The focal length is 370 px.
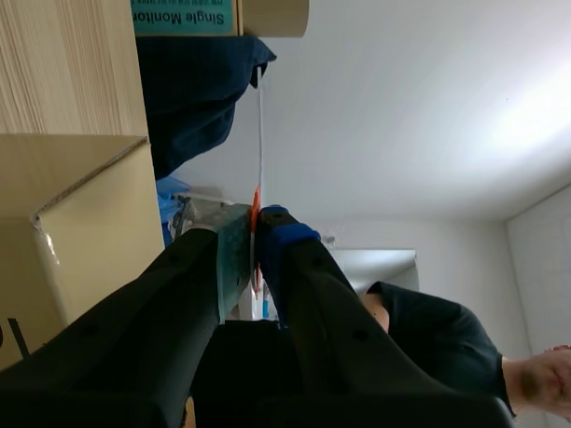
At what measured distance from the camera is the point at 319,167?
1.94 m

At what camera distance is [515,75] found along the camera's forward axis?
4.044ft

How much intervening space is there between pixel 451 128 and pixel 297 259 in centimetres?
166.1

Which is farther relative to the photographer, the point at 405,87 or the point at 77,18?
the point at 405,87

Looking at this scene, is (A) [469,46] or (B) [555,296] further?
(B) [555,296]

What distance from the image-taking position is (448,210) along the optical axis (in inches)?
96.06

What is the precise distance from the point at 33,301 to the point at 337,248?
2.62 meters

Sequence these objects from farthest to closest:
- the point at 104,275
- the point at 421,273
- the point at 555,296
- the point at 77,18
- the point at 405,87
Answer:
the point at 421,273, the point at 555,296, the point at 405,87, the point at 77,18, the point at 104,275

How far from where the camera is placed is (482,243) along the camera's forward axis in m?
2.62

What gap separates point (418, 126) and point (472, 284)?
1558 mm

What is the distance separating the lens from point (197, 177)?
208.6 centimetres

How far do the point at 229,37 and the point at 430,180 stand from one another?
1.78 meters

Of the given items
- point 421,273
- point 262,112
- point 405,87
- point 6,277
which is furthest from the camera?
point 421,273

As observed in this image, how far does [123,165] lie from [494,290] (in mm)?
2903

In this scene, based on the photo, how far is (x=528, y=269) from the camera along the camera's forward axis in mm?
2427

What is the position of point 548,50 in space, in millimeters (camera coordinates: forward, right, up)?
(1133, 840, 523)

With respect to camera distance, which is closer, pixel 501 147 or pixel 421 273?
pixel 501 147

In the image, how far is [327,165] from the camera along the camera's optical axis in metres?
1.91

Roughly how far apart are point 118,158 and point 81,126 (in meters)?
0.19

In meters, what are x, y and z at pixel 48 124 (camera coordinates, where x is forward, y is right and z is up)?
(0.276, -0.180, 0.068)

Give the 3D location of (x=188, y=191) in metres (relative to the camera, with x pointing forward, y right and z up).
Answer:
(2.213, -0.583, 0.136)

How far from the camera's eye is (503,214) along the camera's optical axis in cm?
248.1

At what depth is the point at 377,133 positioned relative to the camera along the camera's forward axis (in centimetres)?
160.9
